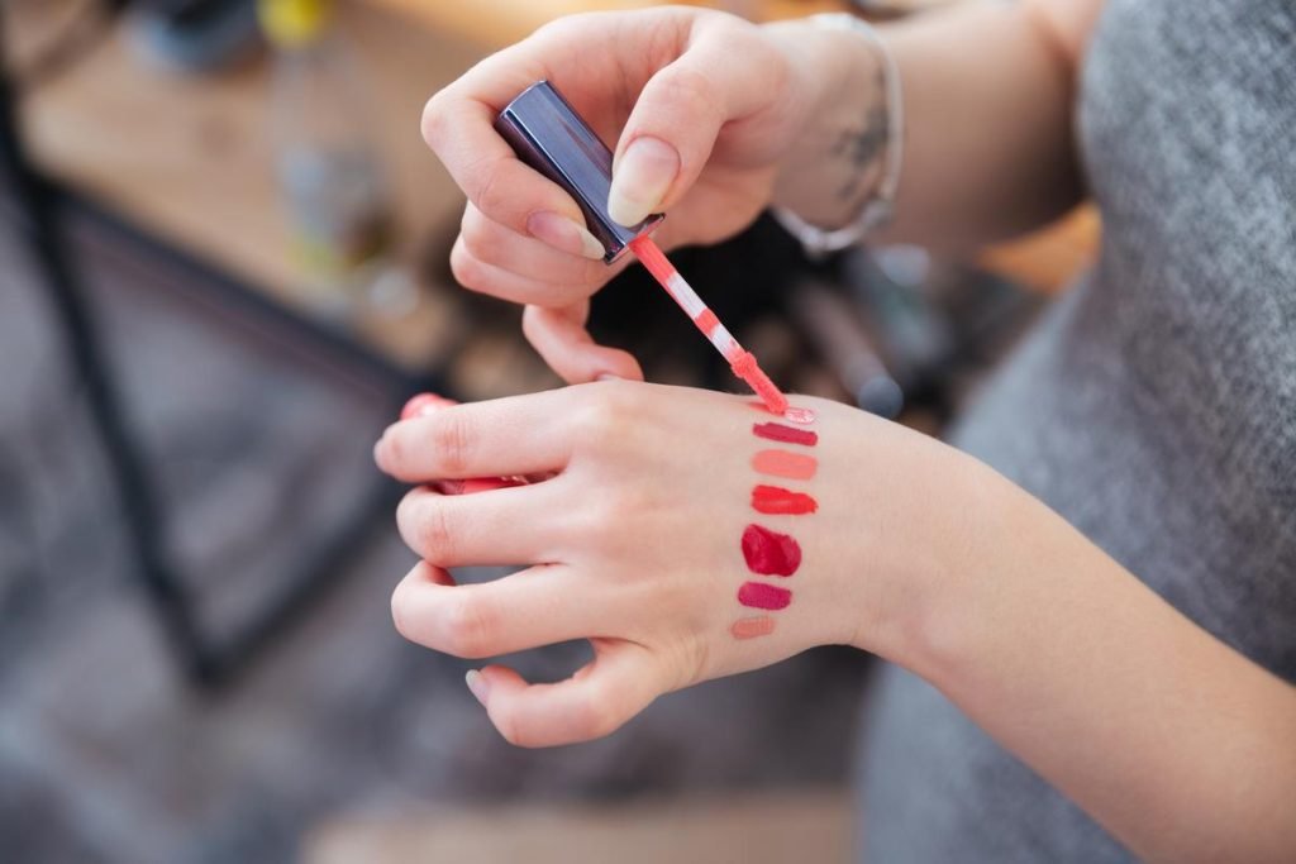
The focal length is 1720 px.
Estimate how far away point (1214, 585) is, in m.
0.431
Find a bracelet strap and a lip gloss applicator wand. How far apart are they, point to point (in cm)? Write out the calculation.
Bracelet strap: pixel (891, 170), depth ≈ 48.3 cm
Lip gloss applicator wand: pixel (591, 186), depth ≈ 39.0 cm
Offset across the image ≈ 8.3 cm
Depth offset = 48.3 − 39.0 = 9.3 cm
Straight-line distance = √(offset across the image² + depth offset²) = √(8.3² + 9.3²) = 12.5 cm
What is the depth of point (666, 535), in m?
0.383
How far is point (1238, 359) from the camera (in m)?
0.414
